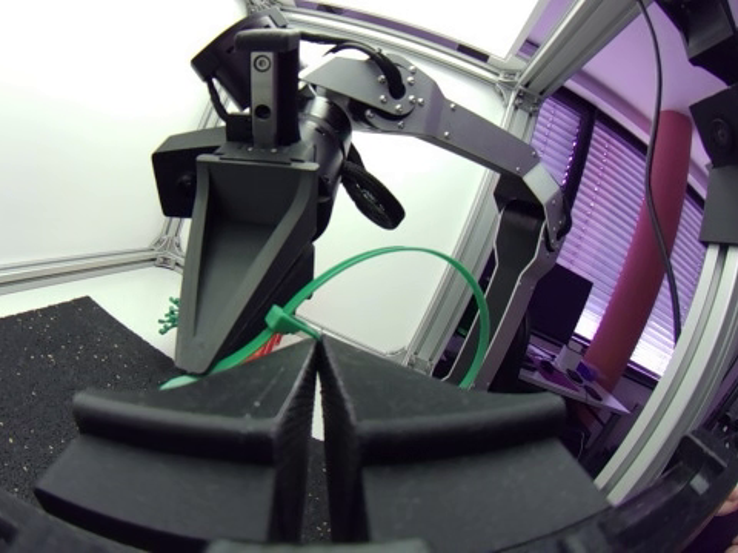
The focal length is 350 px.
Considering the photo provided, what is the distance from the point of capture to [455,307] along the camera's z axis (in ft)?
2.590

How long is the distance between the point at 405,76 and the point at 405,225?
0.610 metres

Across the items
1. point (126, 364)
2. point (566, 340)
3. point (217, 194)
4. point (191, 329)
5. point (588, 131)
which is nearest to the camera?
point (191, 329)

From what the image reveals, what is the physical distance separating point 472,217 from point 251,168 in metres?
0.706

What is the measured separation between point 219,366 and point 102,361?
1.423ft

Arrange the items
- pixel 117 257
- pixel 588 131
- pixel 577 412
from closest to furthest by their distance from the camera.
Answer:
pixel 117 257 < pixel 577 412 < pixel 588 131

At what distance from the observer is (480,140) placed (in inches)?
10.13

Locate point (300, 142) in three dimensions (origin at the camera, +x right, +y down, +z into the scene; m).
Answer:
(-0.027, -0.056, 0.135)

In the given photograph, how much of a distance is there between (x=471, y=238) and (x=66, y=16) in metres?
0.909

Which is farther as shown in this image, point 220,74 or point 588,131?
point 588,131

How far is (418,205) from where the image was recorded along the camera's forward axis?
31.31 inches

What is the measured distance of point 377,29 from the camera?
70.5cm

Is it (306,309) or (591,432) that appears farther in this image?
(591,432)

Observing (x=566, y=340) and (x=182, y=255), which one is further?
(x=566, y=340)

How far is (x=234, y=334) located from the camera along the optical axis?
0.099 metres

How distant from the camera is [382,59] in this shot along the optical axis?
0.188 m

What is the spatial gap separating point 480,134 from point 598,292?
2.765 metres

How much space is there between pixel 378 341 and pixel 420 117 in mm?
689

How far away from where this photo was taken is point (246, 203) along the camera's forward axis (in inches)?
4.89

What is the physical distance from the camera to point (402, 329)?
843 millimetres

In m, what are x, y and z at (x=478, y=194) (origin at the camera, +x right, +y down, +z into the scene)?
(0.255, -0.182, 0.757)

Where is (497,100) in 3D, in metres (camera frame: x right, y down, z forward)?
(0.330, -0.419, 0.738)

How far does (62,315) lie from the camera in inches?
15.33
